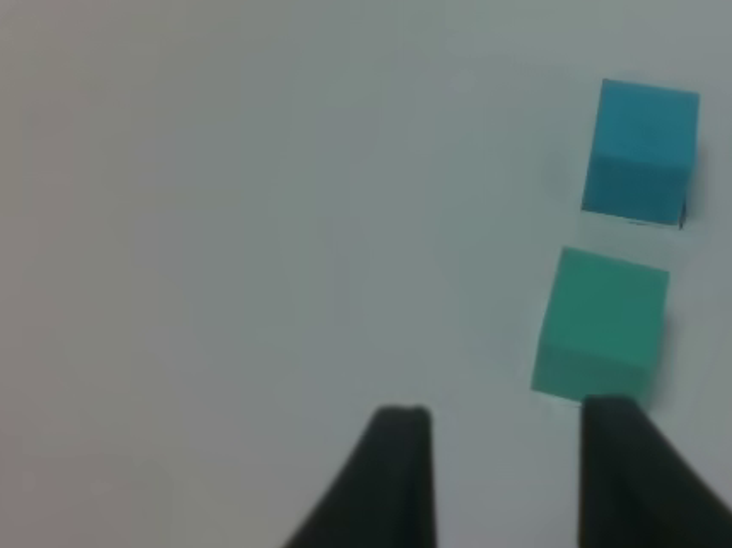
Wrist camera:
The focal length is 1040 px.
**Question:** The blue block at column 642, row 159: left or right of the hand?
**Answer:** The side of the gripper that the blue block at column 642, row 159 is on is the right.

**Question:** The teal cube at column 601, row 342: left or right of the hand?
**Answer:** The side of the gripper that the teal cube at column 601, row 342 is on is the right.

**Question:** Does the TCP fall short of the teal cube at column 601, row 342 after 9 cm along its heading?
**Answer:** Yes

